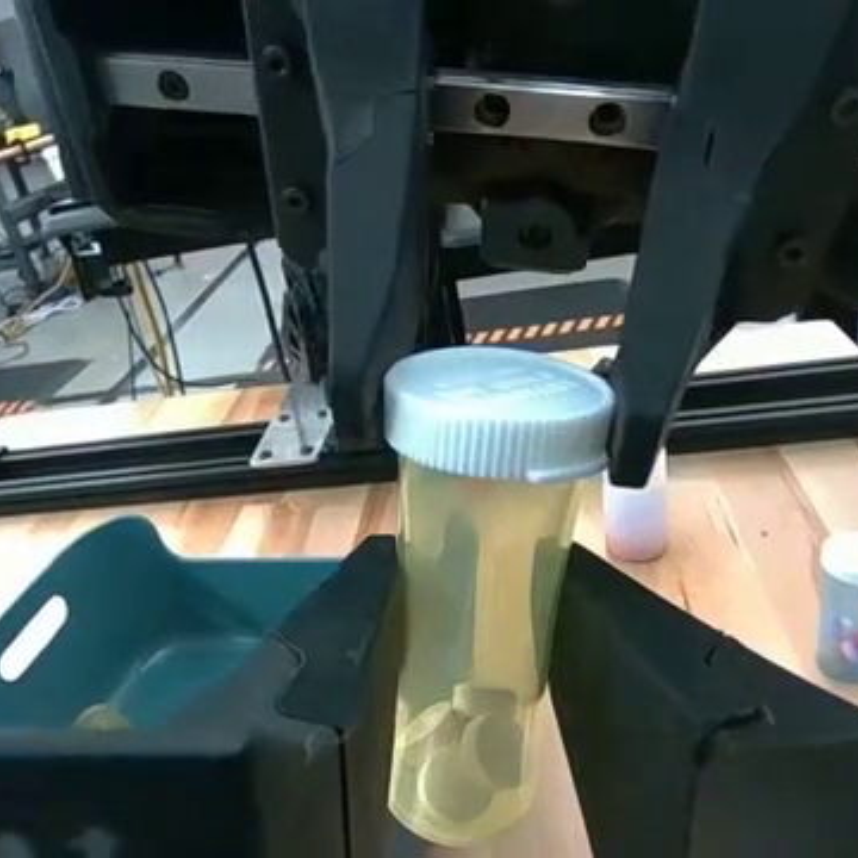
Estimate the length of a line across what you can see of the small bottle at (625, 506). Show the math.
Physical size ≈ 3.1 cm
Opposite edges: (603, 508), (665, 505)
Size in the image = √((665 − 603)² + (508 − 505)²) = 62 px
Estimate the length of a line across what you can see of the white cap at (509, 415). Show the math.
Physical size ≈ 2.4 cm
Opposite edges: (387, 403), (607, 425)
Size in the image = √((607 − 387)² + (425 − 403)²) = 221 px
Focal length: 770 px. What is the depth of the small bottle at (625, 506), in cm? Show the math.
Distance from the camera = focal length × physical size ÷ size in the image = 770 × 3.1 ÷ 62 = 38.5 cm
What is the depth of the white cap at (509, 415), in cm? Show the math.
Distance from the camera = focal length × physical size ÷ size in the image = 770 × 2.4 ÷ 221 = 8.4 cm
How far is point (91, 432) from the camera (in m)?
0.661
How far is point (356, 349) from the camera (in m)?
0.087
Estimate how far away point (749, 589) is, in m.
0.376
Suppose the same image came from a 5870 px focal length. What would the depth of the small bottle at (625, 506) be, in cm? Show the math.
Distance from the camera = focal length × physical size ÷ size in the image = 5870 × 3.1 ÷ 62 = 293.5 cm
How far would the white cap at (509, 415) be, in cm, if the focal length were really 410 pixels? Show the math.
Distance from the camera = focal length × physical size ÷ size in the image = 410 × 2.4 ÷ 221 = 4.5 cm
